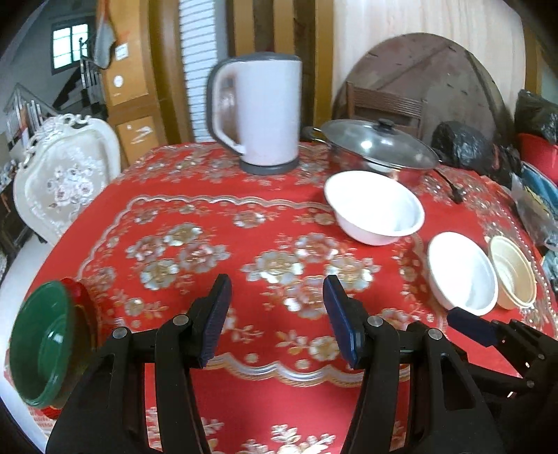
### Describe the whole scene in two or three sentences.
A table with a patterned red cloth holds a white kettle, a lidded pot and several bowls in white, cream and green. An ornate white chair stands to the left, with wooden furniture and a window behind. Black gripper parts reach in from the bottom of the view.

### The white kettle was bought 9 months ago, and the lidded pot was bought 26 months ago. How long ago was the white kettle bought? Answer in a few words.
9 months ago

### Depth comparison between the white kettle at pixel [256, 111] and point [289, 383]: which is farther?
the white kettle at pixel [256, 111]

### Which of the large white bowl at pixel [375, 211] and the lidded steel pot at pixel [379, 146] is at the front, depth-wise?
the large white bowl

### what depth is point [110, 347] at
5.3 cm

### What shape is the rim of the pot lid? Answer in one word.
Round

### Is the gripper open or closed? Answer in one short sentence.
The gripper is open.

